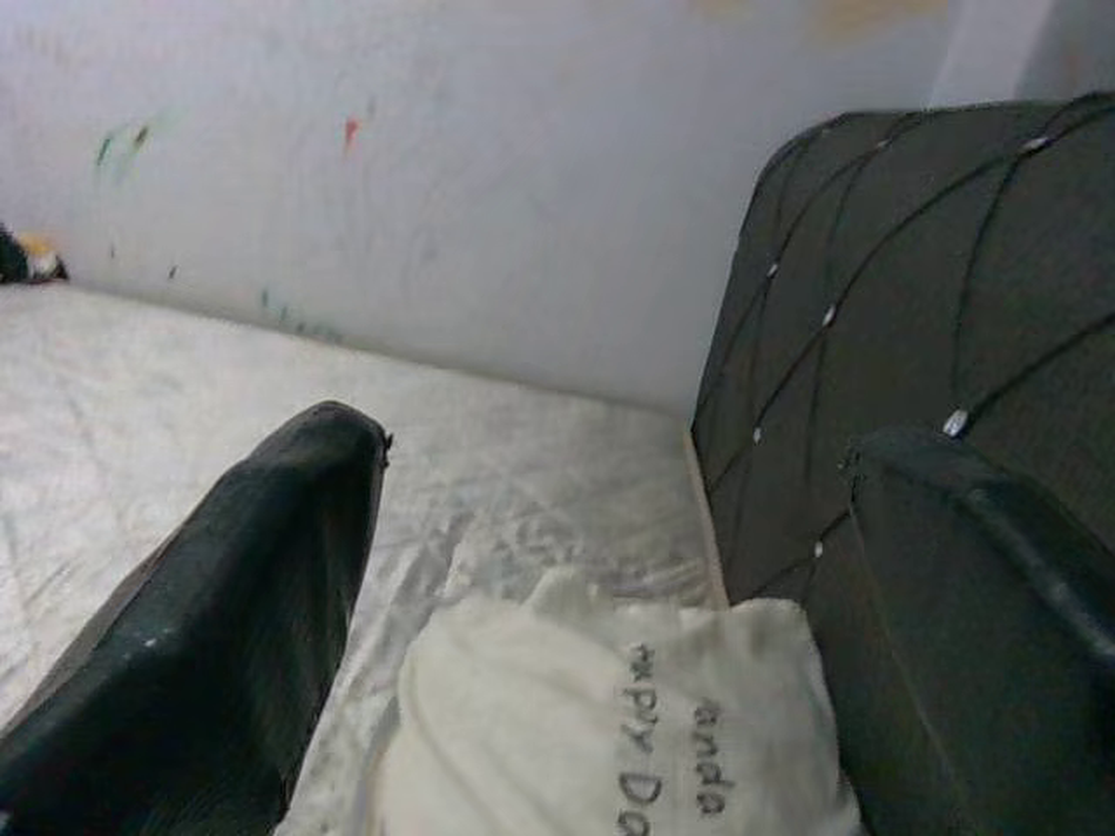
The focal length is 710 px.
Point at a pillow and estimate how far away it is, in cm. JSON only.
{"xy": [608, 730], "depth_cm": 41.1}
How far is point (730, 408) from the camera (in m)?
0.996
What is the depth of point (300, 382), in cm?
114.4
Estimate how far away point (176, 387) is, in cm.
104.6
